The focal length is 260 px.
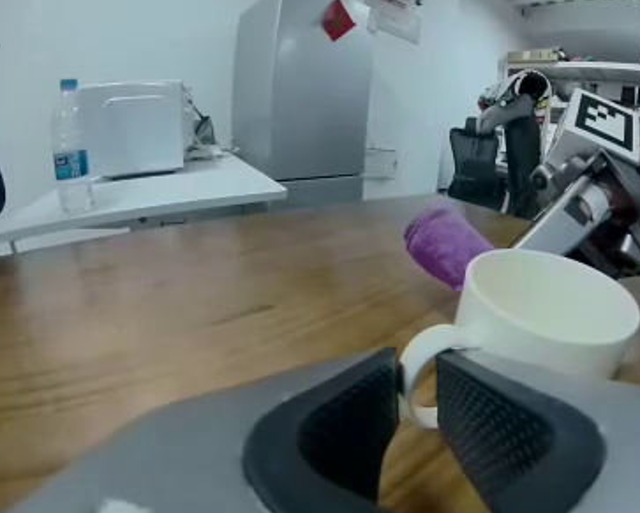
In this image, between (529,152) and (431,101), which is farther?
(431,101)

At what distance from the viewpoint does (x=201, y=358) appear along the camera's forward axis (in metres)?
0.204

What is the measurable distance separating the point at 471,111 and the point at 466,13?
3.213ft

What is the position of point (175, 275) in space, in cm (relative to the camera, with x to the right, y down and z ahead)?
(-16.5, 2.4, 31.1)

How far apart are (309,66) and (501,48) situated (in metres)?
2.652

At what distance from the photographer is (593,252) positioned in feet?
0.487

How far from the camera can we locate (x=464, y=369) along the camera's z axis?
8.4cm

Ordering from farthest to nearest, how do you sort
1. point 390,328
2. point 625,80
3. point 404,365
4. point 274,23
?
point 625,80
point 274,23
point 390,328
point 404,365

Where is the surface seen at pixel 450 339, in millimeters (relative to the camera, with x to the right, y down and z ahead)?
(51, 36, 100)

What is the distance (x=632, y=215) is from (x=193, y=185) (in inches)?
30.39

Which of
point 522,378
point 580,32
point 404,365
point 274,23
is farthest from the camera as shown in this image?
point 580,32

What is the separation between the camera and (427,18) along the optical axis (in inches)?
56.48

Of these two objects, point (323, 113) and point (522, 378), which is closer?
point (522, 378)

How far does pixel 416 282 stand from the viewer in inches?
11.13

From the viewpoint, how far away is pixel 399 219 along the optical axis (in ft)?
1.578

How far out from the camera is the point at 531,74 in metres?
0.737

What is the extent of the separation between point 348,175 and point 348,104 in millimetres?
350

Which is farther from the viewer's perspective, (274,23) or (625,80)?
(625,80)

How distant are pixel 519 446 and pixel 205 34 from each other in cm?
185.0

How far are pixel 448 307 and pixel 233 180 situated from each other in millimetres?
620

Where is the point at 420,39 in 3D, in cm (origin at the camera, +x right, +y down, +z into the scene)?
(63.4, -161.7, 149.3)

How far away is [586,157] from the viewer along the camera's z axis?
0.426 ft

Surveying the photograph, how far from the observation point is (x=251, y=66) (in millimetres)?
1098
